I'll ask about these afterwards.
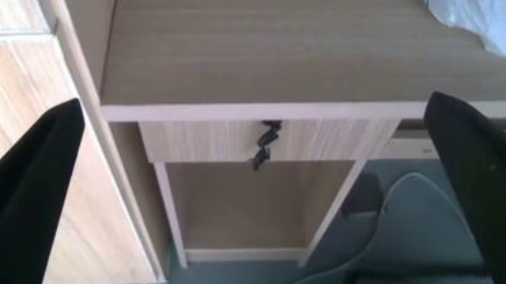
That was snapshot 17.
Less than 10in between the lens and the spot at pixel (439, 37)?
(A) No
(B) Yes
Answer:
(A) No
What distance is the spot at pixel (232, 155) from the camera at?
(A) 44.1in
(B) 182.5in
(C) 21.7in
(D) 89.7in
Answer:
(C) 21.7in
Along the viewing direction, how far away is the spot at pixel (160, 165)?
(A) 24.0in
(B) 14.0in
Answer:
(A) 24.0in
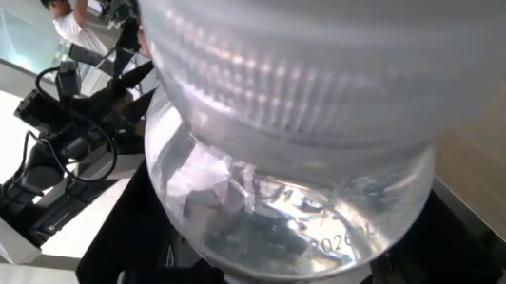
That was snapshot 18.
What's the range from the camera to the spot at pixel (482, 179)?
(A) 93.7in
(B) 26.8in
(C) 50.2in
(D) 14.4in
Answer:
(D) 14.4in
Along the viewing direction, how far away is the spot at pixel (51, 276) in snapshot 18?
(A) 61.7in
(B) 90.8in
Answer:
(A) 61.7in
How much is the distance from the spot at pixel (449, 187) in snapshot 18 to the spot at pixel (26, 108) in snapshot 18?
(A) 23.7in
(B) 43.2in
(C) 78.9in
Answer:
(A) 23.7in
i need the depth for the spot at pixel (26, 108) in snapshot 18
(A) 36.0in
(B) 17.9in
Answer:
(B) 17.9in
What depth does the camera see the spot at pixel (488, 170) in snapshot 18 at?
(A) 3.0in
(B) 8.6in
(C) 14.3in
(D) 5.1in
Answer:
(C) 14.3in
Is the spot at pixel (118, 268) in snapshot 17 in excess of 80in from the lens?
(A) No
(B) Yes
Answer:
(A) No
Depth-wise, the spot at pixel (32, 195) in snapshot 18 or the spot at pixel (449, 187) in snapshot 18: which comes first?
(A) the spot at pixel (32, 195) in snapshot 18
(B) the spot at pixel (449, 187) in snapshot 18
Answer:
(B) the spot at pixel (449, 187) in snapshot 18
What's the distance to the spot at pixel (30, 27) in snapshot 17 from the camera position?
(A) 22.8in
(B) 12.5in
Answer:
(B) 12.5in
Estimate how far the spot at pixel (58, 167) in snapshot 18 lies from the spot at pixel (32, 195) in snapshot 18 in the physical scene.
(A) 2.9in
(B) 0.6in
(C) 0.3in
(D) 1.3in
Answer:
(A) 2.9in
